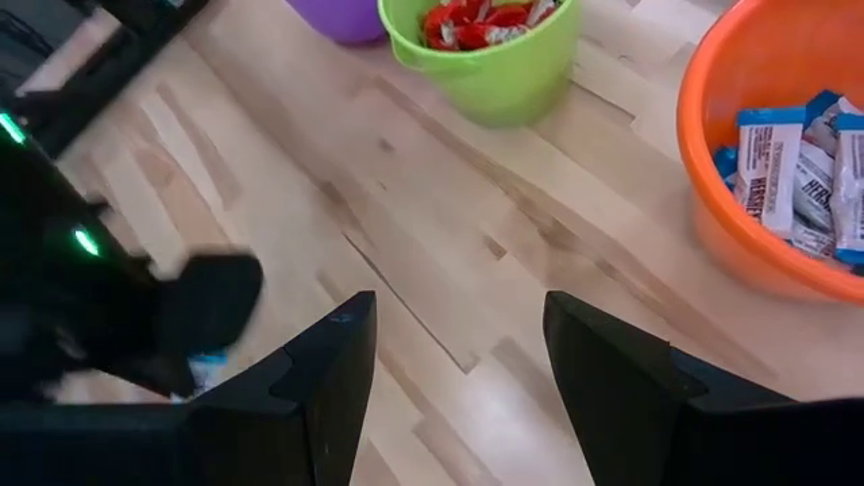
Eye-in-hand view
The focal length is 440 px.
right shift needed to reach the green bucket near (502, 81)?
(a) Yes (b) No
(a)
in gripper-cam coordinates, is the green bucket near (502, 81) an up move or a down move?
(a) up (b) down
(a)
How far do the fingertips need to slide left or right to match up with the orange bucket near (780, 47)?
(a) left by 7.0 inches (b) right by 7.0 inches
(b)
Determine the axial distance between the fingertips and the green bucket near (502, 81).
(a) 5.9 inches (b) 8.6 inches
(b)
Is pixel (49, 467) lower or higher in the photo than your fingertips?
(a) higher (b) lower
(b)
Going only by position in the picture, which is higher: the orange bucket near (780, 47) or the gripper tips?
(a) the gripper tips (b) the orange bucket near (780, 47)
(b)
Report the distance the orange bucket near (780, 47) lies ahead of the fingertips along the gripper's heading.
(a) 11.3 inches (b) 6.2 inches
(b)
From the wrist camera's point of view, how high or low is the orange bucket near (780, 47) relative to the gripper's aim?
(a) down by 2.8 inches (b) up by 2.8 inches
(b)
